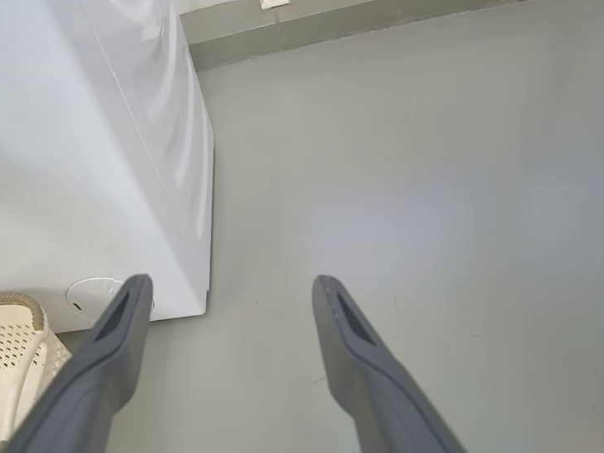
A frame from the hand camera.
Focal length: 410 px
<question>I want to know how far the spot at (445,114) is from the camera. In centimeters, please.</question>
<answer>77.0 cm.</answer>
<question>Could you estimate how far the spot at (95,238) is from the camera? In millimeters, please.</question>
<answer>390 mm.</answer>
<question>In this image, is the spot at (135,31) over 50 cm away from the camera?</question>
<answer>No.</answer>
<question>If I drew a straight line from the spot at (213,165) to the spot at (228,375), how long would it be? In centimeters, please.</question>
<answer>38.1 cm.</answer>
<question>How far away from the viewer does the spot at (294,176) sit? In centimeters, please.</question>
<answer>71.1 cm.</answer>
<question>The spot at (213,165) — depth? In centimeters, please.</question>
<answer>71.9 cm.</answer>
